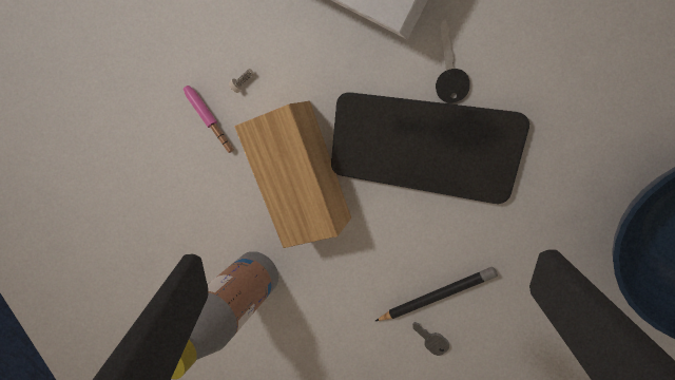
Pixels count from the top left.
[request] Which is nearest the camera out of the block seen at <294, 174> and the spot at <18, 68>? Reply in plain English.
[reply] The block seen at <294, 174>.
[request] Less than 5.7 inches from the camera: is that where the pen seen at <441, 293> is? Return a boolean.
[reply] False
[request] how far is the plug seen at <207, 116> from the phone seen at <429, 146> in real life
(in inches) Reply in plain English.
[reply] Around 7.8 inches.
[request] distance camera the spot at <255, 50>
(in inches) Reply in plain English.
[reply] It's about 11.6 inches away.
[request] Which is at less depth: the key seen at <451, 75> or the bolt seen at <239, 81>? Reply in plain English.
[reply] The key, it seems.
[request] The phone seen at <429, 146> is less than 8 inches from camera, true? Return a boolean.
[reply] False
[request] Depth of the spot at <330, 210> from the viewer (inches)? Reply in plain English.
[reply] It's about 10.8 inches away.
